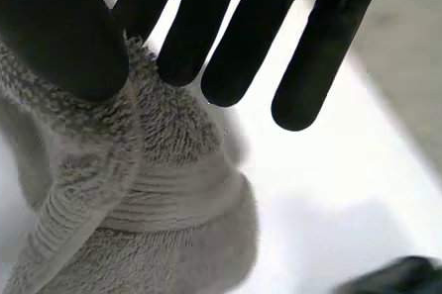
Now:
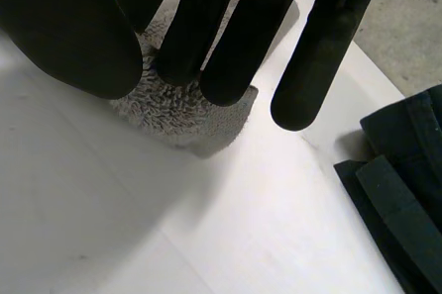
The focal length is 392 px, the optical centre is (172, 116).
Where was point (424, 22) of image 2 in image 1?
out of view
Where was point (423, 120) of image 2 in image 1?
out of view
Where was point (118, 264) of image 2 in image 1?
out of view
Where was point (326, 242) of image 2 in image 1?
out of view
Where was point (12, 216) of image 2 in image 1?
out of view
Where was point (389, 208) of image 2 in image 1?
out of view
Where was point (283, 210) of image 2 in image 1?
out of view
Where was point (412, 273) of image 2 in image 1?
out of view
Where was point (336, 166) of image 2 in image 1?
out of view
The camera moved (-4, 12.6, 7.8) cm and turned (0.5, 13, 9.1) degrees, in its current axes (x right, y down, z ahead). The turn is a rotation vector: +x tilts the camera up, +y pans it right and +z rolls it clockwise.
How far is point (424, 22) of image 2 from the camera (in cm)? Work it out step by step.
In image 1: out of view, so can't triangulate
Estimated depth: about 54.8 cm
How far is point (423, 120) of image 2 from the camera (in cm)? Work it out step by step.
In image 1: out of view, so can't triangulate
Estimated depth: about 23.0 cm
